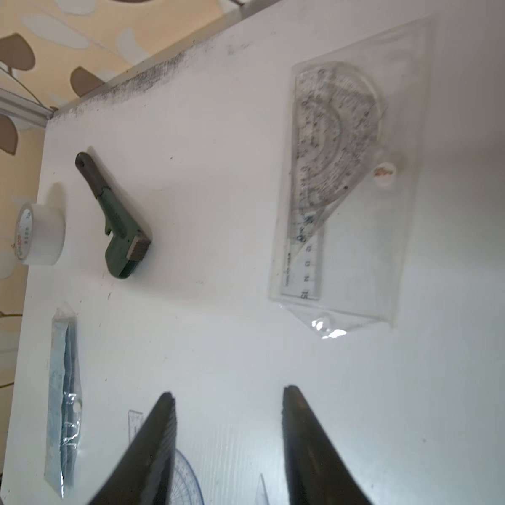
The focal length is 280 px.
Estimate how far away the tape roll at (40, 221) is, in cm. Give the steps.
Physical span ≈ 8.9 cm
Edge pixels: (37, 264), (41, 205)
Apparent span = √((41 - 37)² + (264 - 205)²) = 59 px
Depth = focal length · physical span / apparent span = 280 · 8.9 / 59 = 42.2 cm
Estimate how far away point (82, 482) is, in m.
0.36
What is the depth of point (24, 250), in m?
0.45
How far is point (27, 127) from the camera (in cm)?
59.6
